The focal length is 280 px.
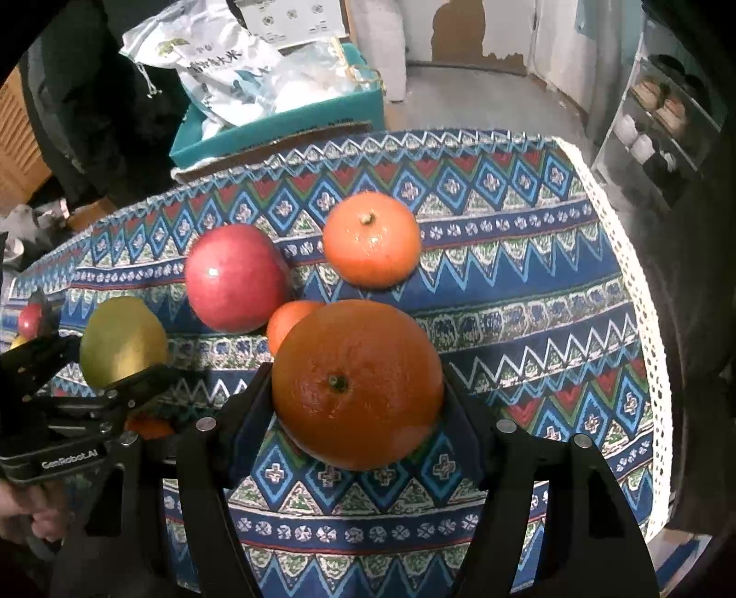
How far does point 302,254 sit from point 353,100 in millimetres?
282

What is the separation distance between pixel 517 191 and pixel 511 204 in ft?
0.051

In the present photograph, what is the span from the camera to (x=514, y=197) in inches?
8.12

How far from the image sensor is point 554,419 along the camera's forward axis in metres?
0.140

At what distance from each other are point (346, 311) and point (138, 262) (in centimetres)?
27.3

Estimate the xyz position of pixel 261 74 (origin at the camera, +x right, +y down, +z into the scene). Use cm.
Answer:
(-17.1, -40.3, 37.4)

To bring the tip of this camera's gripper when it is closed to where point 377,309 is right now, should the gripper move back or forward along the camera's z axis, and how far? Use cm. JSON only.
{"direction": "back", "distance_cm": 2.8}

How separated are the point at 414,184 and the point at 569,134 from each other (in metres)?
1.172

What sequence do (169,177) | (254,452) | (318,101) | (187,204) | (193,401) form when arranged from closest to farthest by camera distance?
(254,452) → (193,401) → (187,204) → (318,101) → (169,177)

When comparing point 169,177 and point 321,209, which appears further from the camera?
point 169,177

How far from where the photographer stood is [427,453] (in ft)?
0.498

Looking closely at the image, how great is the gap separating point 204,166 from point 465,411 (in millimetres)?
476

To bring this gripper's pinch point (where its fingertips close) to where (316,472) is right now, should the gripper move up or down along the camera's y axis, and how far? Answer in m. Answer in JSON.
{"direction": "down", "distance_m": 0.074}

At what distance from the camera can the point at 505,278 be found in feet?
0.614

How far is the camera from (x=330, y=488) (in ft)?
0.484

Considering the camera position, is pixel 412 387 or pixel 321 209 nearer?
pixel 412 387

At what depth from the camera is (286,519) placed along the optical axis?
0.137 metres

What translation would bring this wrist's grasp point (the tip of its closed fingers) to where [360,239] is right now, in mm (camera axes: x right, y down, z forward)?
(1, -70, 34)

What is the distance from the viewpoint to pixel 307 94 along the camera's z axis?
0.362 meters

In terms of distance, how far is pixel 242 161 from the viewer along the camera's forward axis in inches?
15.50

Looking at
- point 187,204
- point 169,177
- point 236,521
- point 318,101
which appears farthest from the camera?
point 169,177

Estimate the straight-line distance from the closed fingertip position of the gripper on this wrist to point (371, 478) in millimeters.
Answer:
78

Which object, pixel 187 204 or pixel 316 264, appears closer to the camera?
pixel 316 264

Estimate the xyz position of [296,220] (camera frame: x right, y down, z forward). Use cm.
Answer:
(-5.1, -6.5, 23.1)

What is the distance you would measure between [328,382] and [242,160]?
43.0 centimetres

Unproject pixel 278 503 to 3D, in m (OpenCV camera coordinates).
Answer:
(-0.050, 0.133, 0.143)

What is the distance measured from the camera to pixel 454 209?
0.706 ft
